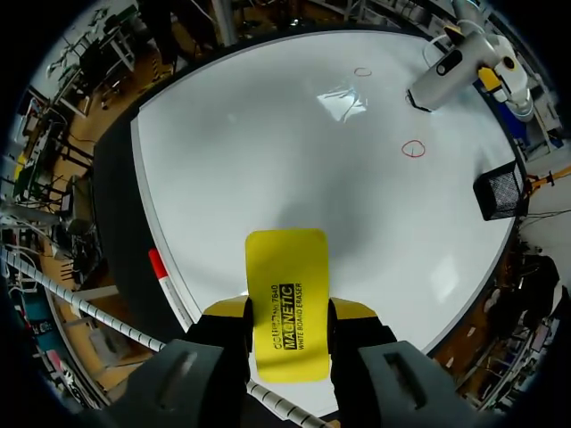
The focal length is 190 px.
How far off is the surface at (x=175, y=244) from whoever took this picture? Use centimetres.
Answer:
It's about 18.7 centimetres away.
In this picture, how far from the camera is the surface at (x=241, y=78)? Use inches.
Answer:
Roughly 8.7 inches from the viewpoint.
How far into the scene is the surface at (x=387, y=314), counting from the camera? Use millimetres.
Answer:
Roughly 180 millimetres from the viewpoint.
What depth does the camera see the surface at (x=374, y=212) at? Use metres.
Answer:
Its depth is about 0.195 metres.
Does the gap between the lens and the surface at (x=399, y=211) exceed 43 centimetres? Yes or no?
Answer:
no
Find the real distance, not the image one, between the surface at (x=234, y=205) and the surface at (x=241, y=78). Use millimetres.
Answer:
approx 201 millimetres
